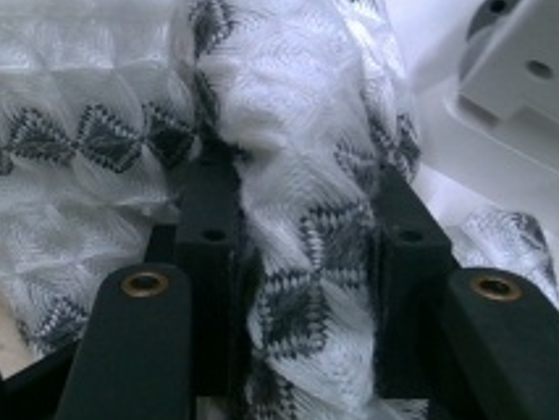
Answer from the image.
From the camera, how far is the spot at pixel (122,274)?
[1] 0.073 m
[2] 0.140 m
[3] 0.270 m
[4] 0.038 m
1
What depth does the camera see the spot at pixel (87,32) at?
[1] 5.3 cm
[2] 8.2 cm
2
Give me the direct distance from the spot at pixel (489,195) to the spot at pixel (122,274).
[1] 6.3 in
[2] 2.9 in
2
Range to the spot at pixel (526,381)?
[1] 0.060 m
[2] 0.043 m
1
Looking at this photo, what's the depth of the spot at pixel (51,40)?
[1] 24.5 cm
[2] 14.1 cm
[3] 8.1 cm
3
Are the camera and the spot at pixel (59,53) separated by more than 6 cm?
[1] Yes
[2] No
1
